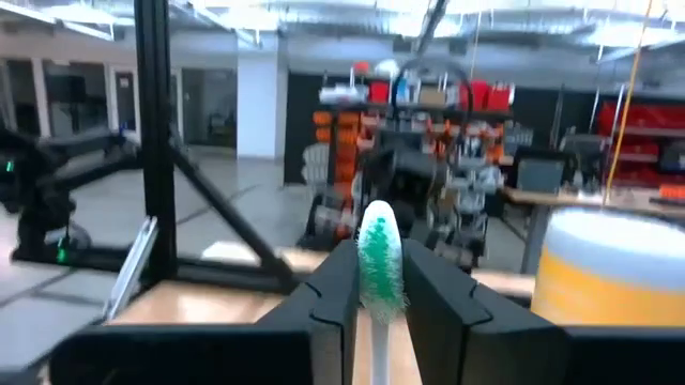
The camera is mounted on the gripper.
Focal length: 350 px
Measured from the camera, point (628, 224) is 295mm away.
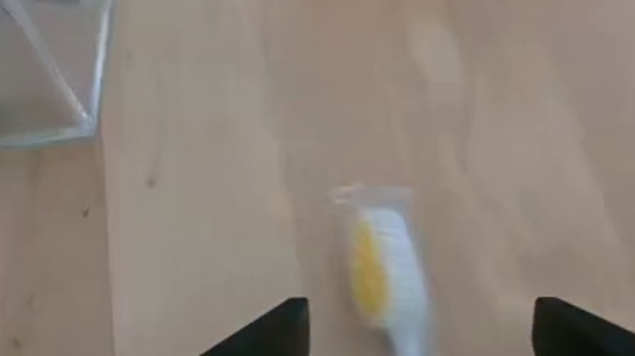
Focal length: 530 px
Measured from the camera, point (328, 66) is 171mm away.
